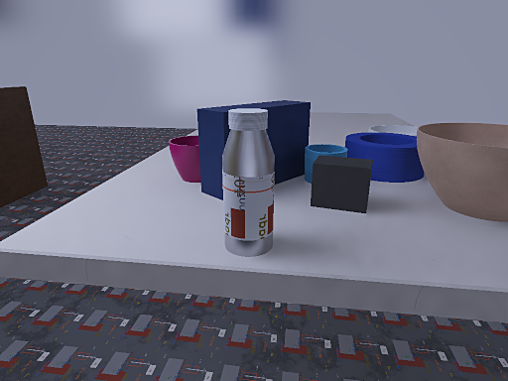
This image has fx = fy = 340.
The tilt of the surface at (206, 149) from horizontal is 90°.
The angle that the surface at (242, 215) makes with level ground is 90°.
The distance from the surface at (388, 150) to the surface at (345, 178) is 12.9 centimeters.
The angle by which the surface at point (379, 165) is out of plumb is 0°.
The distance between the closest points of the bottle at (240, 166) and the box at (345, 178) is 8.9 centimeters.
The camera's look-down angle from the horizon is 20°.
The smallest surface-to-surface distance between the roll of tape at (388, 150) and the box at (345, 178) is 8.6 centimeters.
